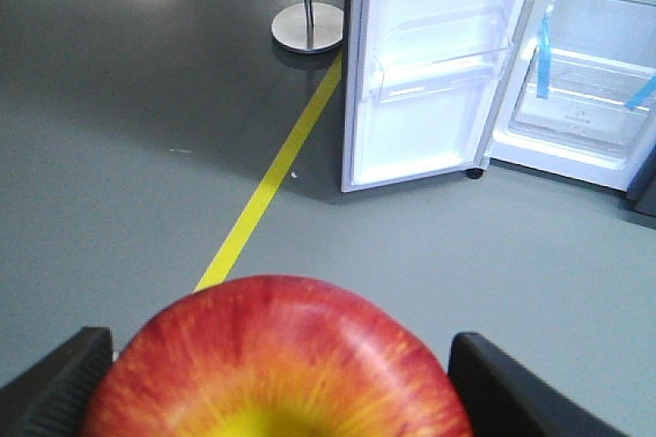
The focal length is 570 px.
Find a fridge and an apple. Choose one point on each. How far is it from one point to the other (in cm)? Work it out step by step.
Fridge: pixel (523, 67), depth ≈ 132.9 cm
Apple: pixel (271, 400), depth ≈ 9.4 cm
Offset across the image ≈ 68.9 cm
Depth offset = 132.9 - 9.4 = 123.5 cm
Total distance = sqrt(offset across the image^2 + depth offset^2) = sqrt(68.9^2 + 123.5^2) = 141.4 cm
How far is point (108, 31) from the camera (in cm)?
209.8
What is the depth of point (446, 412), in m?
0.10
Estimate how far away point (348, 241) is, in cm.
145.5
